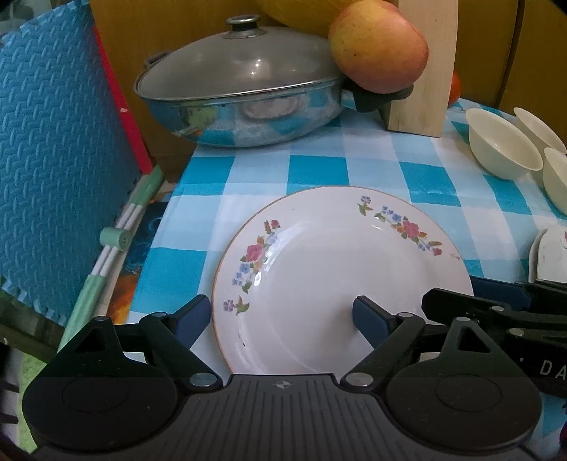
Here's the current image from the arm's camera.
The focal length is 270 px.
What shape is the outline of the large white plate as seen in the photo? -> It has a rounded, oval-looking outline.
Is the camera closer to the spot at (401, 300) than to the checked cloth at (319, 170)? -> yes
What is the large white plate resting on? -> The plate is resting on a blue and white checked cloth.
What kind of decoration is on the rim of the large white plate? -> Small colourful flowers with leaves
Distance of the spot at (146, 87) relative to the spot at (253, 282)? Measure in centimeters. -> about 23 centimetres
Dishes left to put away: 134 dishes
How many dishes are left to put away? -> 134 dishes
